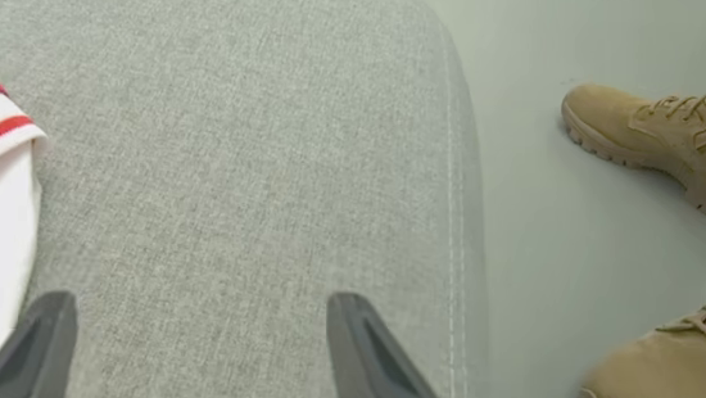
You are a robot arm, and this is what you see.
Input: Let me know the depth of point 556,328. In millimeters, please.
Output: 679 millimeters
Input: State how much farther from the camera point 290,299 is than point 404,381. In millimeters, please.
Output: 103 millimeters
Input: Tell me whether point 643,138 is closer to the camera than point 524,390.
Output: No
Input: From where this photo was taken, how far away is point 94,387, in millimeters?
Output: 141 millimeters
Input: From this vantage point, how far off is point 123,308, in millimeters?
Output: 162 millimeters
